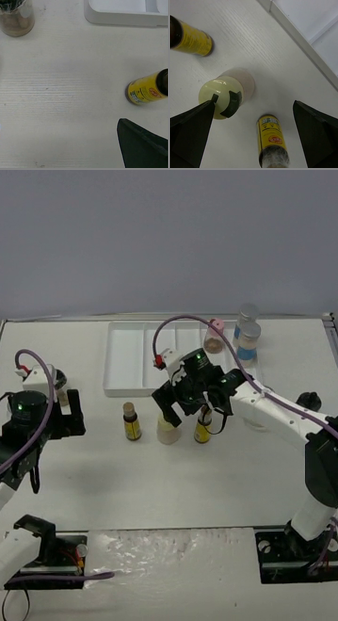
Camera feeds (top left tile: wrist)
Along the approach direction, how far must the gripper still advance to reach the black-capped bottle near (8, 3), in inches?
6.6 inches

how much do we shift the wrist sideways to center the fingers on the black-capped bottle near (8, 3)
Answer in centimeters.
Left: 6.7 centimeters

